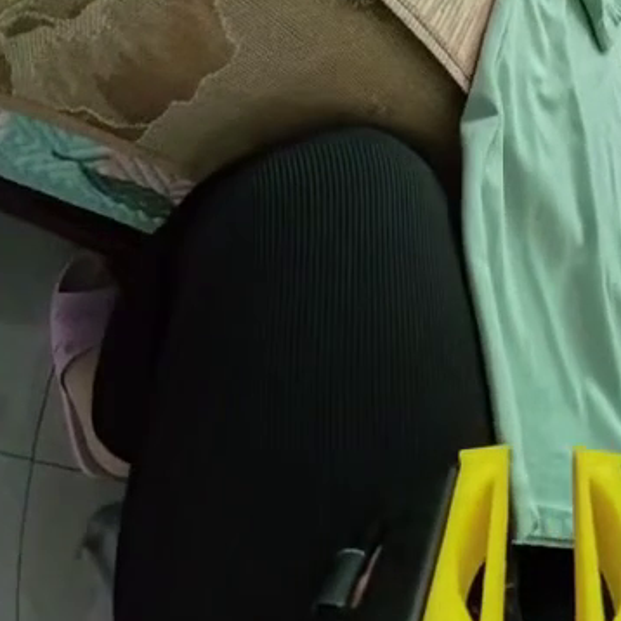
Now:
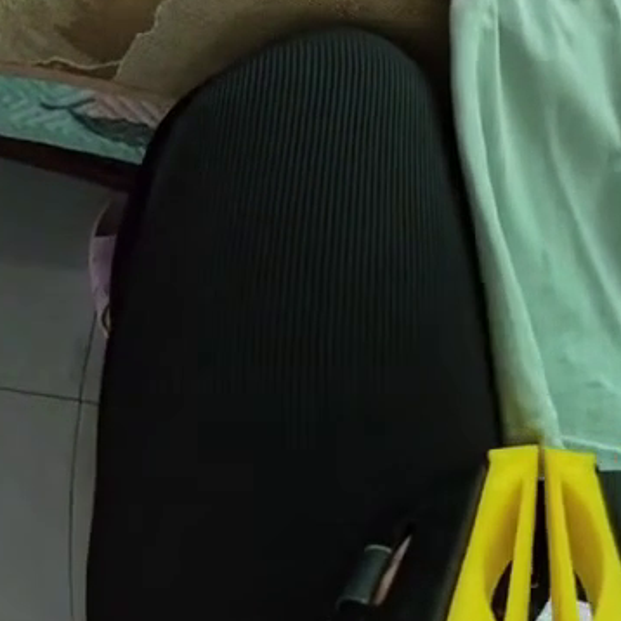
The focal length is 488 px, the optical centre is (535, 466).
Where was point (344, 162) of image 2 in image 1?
[387, 259]
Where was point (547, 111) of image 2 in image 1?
[529, 215]
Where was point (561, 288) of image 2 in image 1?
[532, 369]
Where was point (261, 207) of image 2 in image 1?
[323, 294]
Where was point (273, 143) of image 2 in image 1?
[327, 235]
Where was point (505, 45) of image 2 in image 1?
[501, 157]
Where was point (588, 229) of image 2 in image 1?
[554, 317]
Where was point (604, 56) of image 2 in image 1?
[571, 163]
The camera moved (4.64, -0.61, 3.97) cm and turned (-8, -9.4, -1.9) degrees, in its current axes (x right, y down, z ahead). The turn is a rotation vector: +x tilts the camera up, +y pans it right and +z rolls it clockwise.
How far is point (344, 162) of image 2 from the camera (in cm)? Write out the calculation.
Same point in image 1: (387, 259)
Lens distortion: too large to triangulate
Estimated depth ≈ 16.9 cm
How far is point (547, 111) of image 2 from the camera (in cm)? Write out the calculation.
Same point in image 1: (529, 215)
Lens distortion: too large to triangulate
Estimated depth ≈ 26.4 cm
